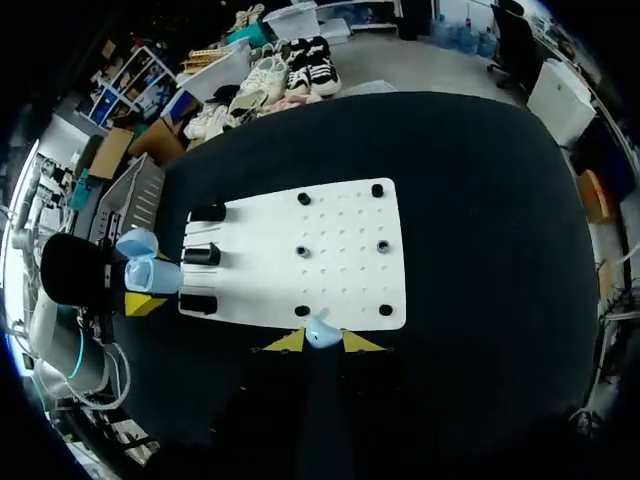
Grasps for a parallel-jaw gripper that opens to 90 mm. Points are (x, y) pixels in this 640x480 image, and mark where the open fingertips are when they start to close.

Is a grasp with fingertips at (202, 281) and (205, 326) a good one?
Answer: Yes

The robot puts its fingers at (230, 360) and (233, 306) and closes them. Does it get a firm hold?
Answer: No

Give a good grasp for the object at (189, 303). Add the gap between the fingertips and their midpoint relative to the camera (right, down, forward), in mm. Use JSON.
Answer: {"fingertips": [[204, 320], [205, 287]], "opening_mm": 42, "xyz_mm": [-150, 67, 230]}

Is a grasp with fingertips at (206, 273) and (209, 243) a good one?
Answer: Yes

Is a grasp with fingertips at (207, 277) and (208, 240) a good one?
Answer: Yes

